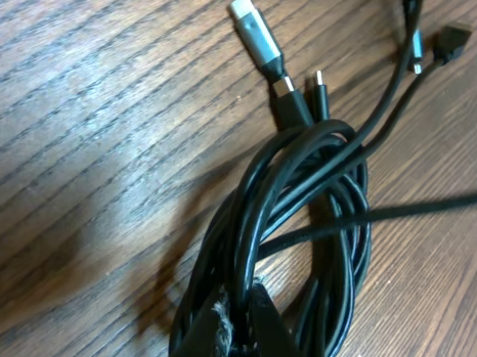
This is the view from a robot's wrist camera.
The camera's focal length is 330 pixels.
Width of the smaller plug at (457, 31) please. The breadth of the smaller plug at (457, 31) is about 1.6 cm.
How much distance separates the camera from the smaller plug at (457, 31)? Measured from the camera, the smaller plug at (457, 31) is 19.8 cm away.
